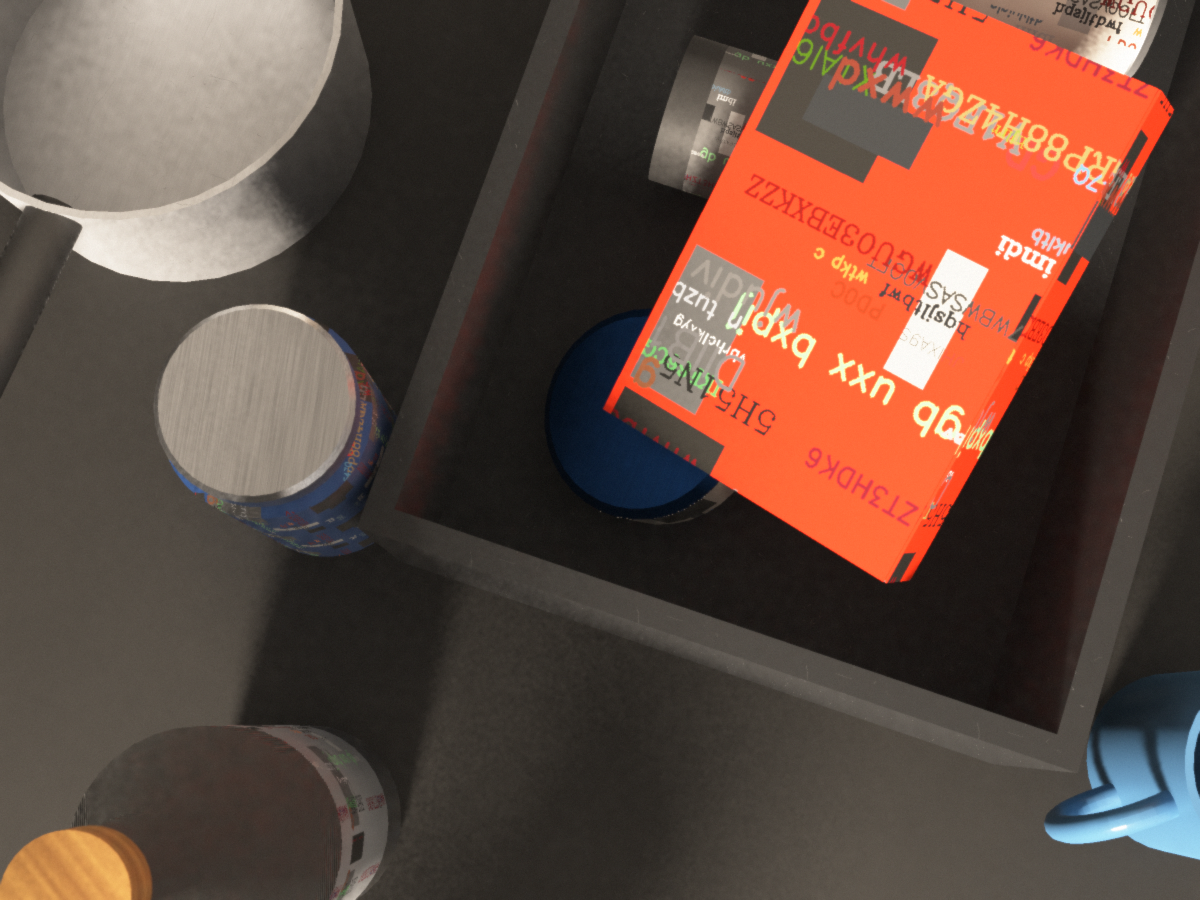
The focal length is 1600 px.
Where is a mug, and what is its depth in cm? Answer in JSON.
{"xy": [1141, 766], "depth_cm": 59.3}
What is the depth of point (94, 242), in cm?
64.2
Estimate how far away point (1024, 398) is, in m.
0.684
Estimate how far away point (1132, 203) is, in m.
0.698
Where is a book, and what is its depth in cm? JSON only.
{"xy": [884, 266], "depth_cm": 56.1}
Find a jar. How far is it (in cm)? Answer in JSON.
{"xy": [275, 425], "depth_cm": 53.0}
